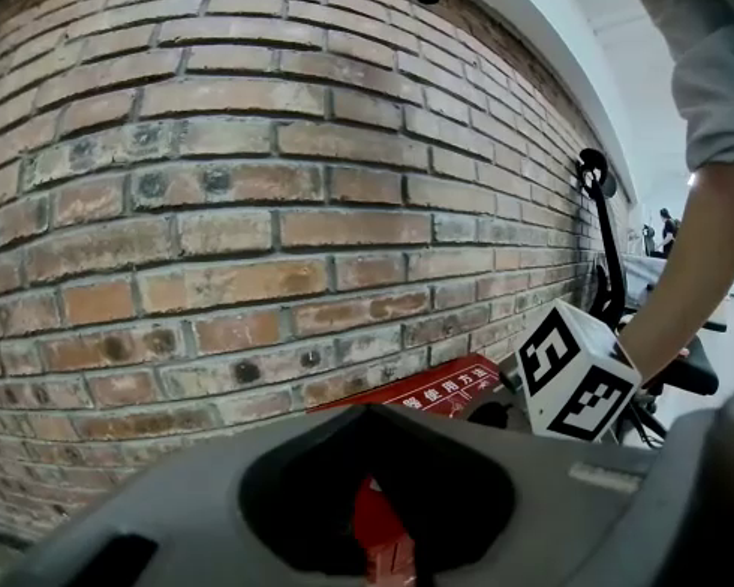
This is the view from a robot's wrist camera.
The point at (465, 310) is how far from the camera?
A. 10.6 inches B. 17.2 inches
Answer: B.
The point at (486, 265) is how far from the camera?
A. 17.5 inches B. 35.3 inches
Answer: A.
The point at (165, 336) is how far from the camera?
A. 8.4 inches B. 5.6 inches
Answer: A.
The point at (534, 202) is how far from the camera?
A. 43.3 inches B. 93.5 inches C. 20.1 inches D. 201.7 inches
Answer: C.
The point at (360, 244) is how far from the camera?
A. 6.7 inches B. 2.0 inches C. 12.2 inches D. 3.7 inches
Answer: C.
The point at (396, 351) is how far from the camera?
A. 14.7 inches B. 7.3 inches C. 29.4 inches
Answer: A.
